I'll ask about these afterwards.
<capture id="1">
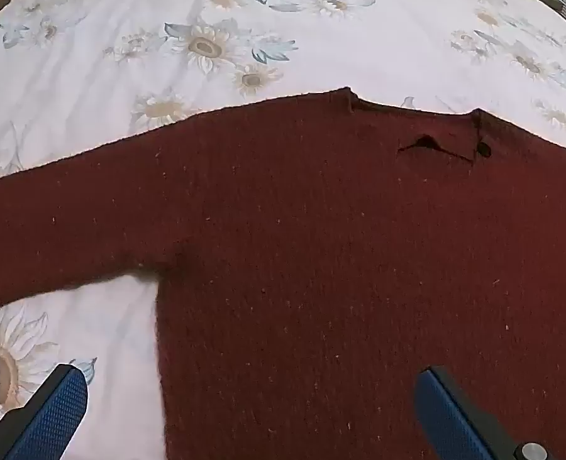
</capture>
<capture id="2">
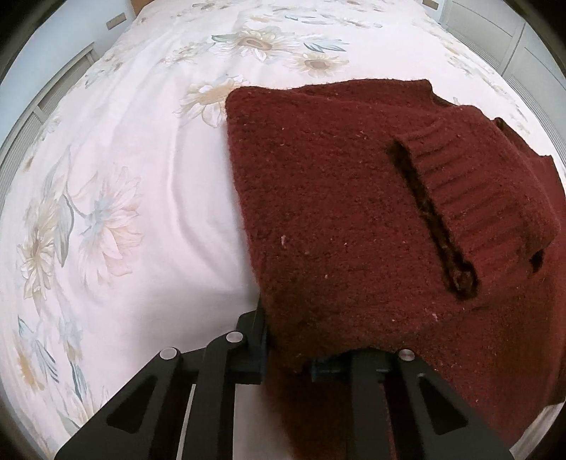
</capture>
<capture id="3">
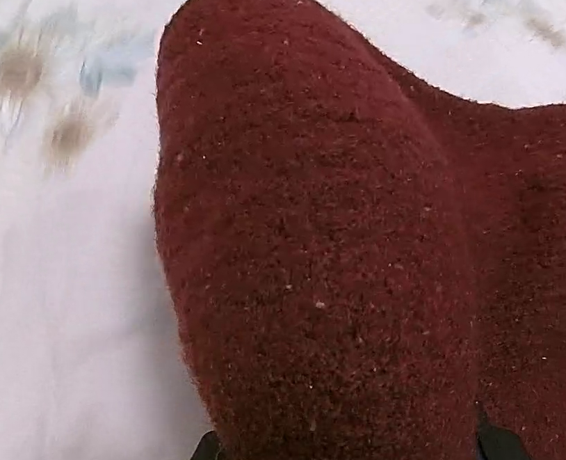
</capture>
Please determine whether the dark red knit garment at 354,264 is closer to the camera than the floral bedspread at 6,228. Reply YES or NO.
YES
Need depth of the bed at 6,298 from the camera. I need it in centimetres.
Estimated at 19.9 cm.
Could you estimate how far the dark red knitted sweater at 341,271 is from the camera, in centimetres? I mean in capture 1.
Its depth is about 30.3 cm.
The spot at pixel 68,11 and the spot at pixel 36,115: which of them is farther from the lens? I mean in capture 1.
That would be the spot at pixel 68,11.
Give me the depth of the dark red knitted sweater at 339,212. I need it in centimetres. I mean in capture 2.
The depth is 10.2 cm.
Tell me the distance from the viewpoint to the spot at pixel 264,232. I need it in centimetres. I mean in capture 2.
Close to 10.1 cm.
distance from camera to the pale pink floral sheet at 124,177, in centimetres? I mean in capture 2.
Roughly 13.7 cm from the viewpoint.
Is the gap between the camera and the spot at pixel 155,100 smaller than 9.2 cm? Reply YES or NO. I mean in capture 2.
NO
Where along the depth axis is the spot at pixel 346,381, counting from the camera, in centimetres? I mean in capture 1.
Close to 25.3 cm.
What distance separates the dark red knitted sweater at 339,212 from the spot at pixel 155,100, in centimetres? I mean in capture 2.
It's about 22.9 cm.
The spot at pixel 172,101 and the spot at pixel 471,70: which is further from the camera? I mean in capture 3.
The farther one is the spot at pixel 471,70.
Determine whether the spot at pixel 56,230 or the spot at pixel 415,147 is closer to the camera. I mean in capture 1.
The spot at pixel 56,230 is closer.
